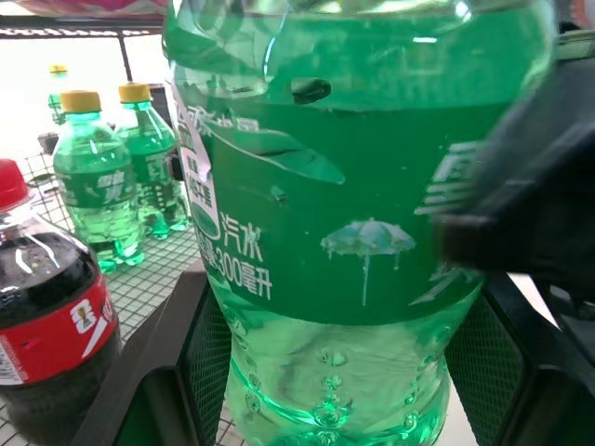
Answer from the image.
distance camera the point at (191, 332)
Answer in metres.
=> Its depth is about 0.064 metres.
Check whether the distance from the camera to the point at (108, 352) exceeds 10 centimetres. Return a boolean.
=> True
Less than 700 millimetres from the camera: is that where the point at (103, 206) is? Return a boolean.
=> True
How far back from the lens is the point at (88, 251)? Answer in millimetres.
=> I'd estimate 192 millimetres.
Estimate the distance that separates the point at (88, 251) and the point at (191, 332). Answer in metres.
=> Looks like 0.157 metres.
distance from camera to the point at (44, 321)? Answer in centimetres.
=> The point at (44, 321) sits about 16.1 centimetres away.
